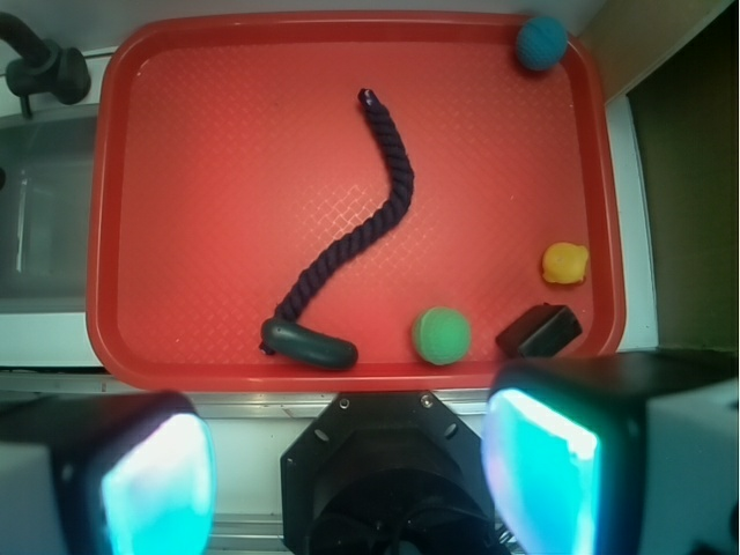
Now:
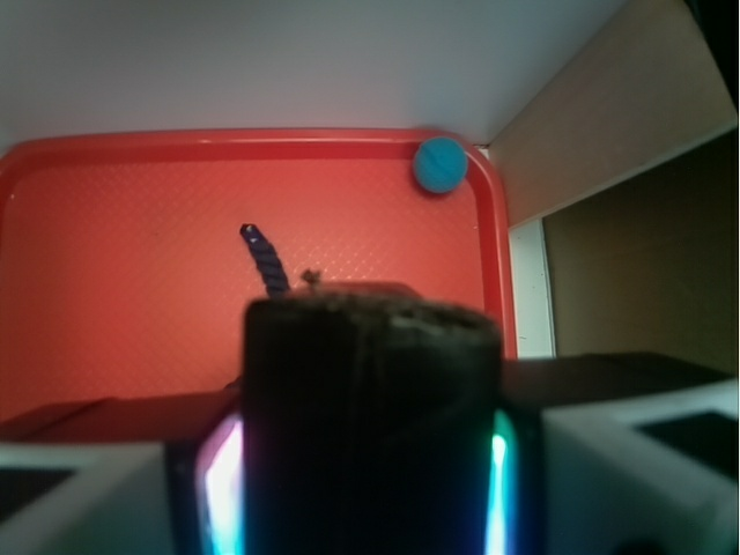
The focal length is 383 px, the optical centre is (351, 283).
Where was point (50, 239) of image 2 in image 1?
[175, 110]
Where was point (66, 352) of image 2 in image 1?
[190, 210]
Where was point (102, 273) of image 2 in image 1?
[225, 139]
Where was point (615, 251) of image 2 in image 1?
[707, 110]
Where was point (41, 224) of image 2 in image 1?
[166, 97]
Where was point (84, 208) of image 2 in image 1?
[209, 83]
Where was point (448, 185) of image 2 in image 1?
[546, 64]
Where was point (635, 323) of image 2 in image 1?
[731, 168]
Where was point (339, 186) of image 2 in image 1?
[444, 66]
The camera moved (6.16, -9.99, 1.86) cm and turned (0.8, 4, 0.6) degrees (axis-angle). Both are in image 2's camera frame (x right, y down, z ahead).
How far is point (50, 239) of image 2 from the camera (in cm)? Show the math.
In image 1: (175, 110)
Lens distortion: too large to triangulate
Estimated depth ≈ 26.8 cm
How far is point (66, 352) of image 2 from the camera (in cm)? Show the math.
In image 1: (190, 210)
Lens distortion: too large to triangulate
Estimated depth ≈ 26.2 cm
